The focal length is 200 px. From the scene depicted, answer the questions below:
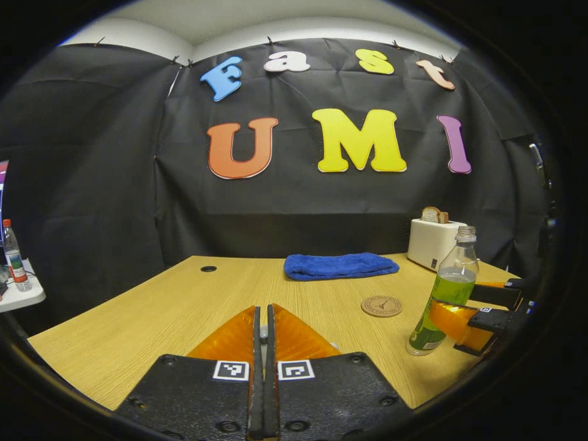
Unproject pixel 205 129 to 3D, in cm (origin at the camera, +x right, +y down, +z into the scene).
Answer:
(-37.7, -47.1, 74.2)

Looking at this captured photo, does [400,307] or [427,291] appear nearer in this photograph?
[400,307]

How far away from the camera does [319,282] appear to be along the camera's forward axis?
0.49 m

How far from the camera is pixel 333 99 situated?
2.145 ft

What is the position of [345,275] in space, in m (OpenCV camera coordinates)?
(0.142, 0.165, 0.506)

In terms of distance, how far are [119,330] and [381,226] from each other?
2.501 feet

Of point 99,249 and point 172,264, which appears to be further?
point 172,264

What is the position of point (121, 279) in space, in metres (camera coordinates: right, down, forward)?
(-0.667, 0.266, 0.536)

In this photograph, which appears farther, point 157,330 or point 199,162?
point 199,162

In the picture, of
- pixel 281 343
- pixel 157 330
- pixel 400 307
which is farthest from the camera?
pixel 400 307

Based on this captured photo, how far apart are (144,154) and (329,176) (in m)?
0.79

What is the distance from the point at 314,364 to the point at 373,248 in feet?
2.16

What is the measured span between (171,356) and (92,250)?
774 mm

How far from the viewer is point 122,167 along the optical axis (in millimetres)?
560

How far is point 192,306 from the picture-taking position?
32.3 cm

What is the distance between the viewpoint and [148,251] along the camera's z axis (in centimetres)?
66.8

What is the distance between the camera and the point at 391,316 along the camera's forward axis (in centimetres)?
29.1

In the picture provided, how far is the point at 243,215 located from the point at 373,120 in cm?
64.3

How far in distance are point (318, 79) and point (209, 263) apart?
96.6 centimetres

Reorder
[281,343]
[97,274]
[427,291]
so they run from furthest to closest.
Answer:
1. [97,274]
2. [427,291]
3. [281,343]

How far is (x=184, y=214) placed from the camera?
2.467 ft

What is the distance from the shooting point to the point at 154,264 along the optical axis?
0.69 meters

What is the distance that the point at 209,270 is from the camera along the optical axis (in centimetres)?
55.0
